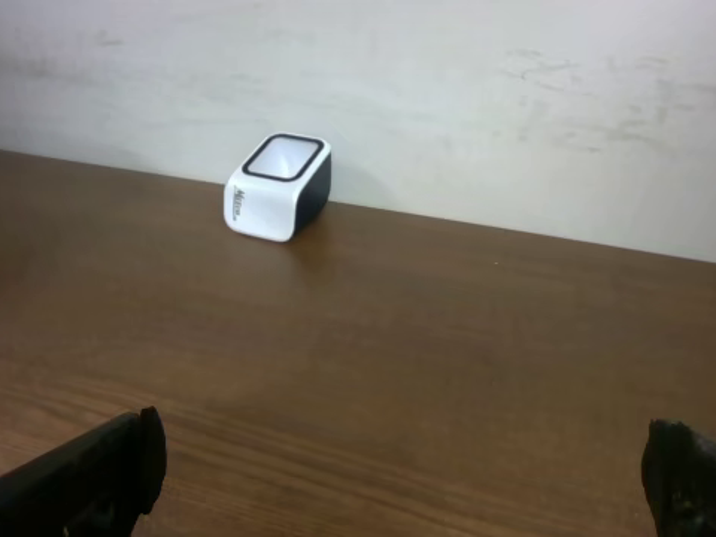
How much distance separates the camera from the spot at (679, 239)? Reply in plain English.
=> The spot at (679, 239) sits about 0.546 m away.
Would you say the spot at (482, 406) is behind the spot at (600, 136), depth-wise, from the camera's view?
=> no
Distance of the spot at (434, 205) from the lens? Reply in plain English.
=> It's 0.619 m away.
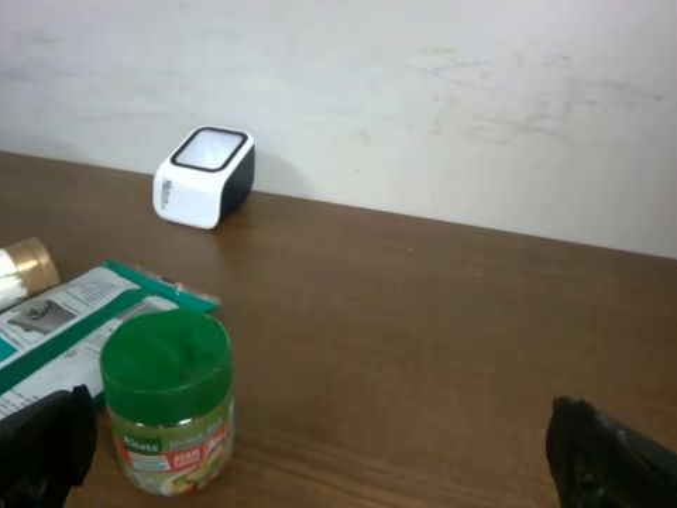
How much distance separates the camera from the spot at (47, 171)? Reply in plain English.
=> The spot at (47, 171) sits about 0.638 m away.
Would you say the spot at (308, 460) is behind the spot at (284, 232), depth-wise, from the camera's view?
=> no
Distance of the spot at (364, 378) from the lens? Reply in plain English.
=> It's 0.348 m away.
